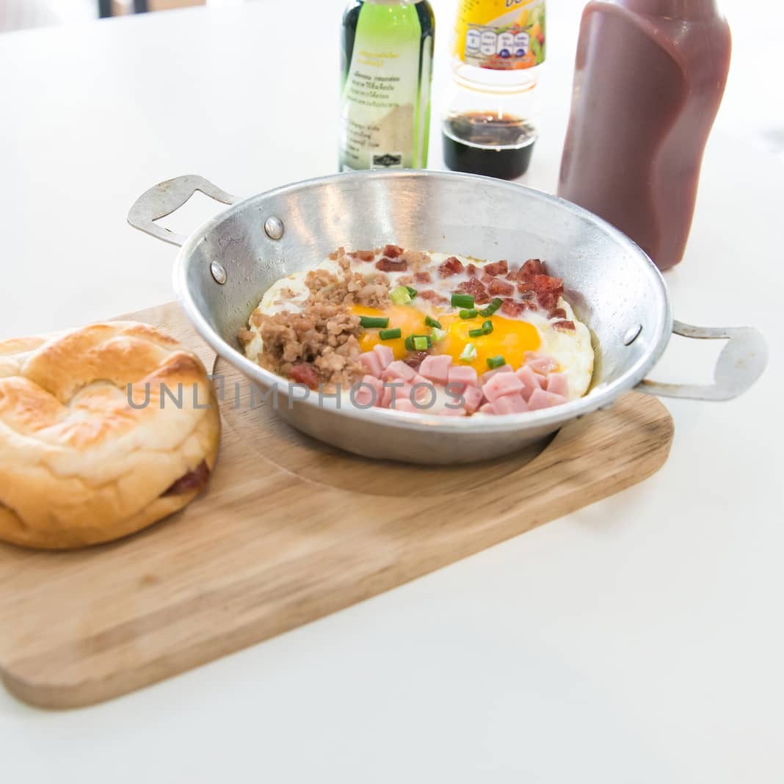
- longest extent of the fried egg: 12.4 cm
- the egg white measured length: 12.2 cm
